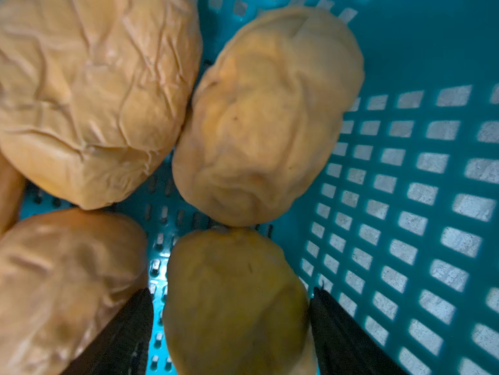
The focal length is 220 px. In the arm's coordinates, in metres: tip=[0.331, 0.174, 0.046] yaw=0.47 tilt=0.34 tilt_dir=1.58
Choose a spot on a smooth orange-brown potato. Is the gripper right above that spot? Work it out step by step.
Smooth orange-brown potato: at (63, 273)
Where the gripper would land: (233, 303)
Offset right in the image ≈ -0.062 m
Offset up in the image ≈ 0.021 m
Image right, in the arm's axes = (cos(yaw), sin(yaw)) = (cos(0.47), sin(0.47)) = (0.892, 0.453)
Image up, in the arm's axes = (-sin(yaw), cos(yaw)) = (-0.453, 0.892)
Move = offset right * image right + offset up * image up = -0.062 * (0.892, 0.453) + 0.021 * (-0.453, 0.892) = (-0.065, -0.009) m
Target = tip + move = (0.331, 0.174) + (-0.065, -0.009) = (0.266, 0.165) m
Length of the move = sqrt((-0.065)^2 + (-0.009)^2) = 0.066 m
Lined up (within 0.02 m)? 0.066 >= 0.02, so no
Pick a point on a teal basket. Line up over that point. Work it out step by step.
Teal basket: at (408, 231)
Where the gripper would land: (233, 303)
Offset right in the image ≈ 0.061 m
Offset up in the image ≈ 0.035 m
Image right, in the arm's axes = (cos(yaw), sin(yaw)) = (cos(0.47), sin(0.47)) = (0.892, 0.453)
Image up, in the arm's axes = (-sin(yaw), cos(yaw)) = (-0.453, 0.892)
Move = offset right * image right + offset up * image up = 0.061 * (0.892, 0.453) + 0.035 * (-0.453, 0.892) = (0.039, 0.059) m
Target = tip + move = (0.331, 0.174) + (0.039, 0.059) = (0.370, 0.233) m
Length of the move = sqrt(0.039^2 + 0.059^2) = 0.071 m
Lined up before moving (within 0.02 m)? 0.071 >= 0.02, so no
